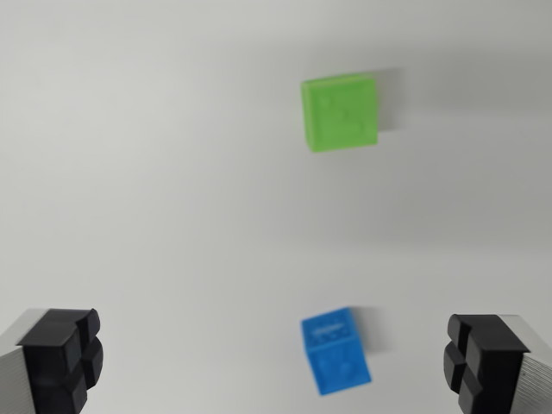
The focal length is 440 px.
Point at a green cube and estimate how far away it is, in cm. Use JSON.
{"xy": [340, 103], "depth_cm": 34.9}
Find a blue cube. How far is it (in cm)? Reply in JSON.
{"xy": [334, 349], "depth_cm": 41.2}
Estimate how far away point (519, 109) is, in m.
0.402
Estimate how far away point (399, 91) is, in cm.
39.4
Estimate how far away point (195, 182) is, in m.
0.414
